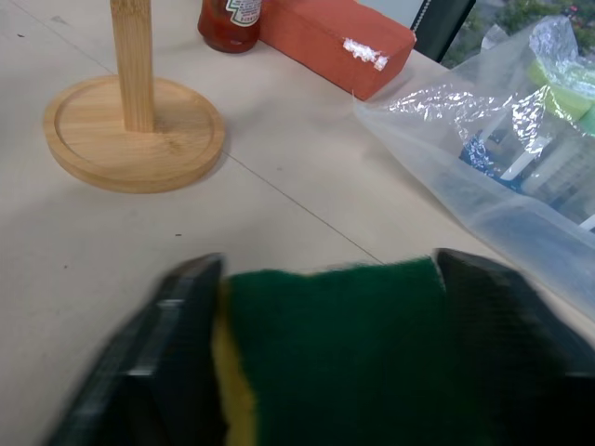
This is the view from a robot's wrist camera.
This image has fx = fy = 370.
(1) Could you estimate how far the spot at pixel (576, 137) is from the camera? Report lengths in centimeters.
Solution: 25.1cm
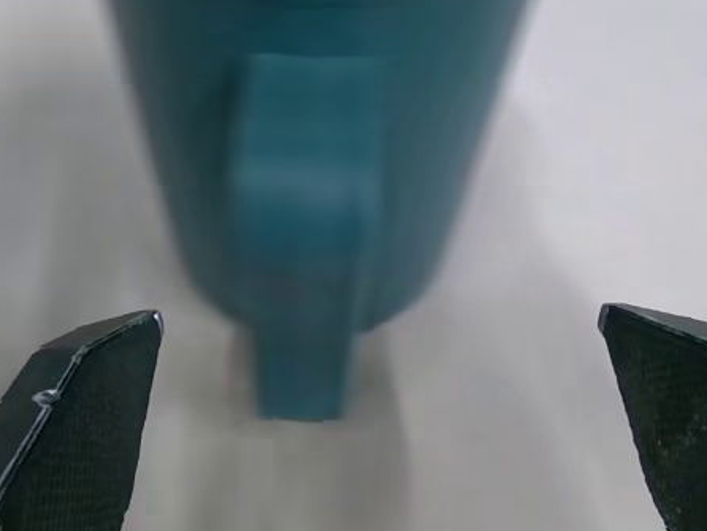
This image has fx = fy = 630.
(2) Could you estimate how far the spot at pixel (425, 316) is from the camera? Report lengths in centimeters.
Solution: 14.7cm
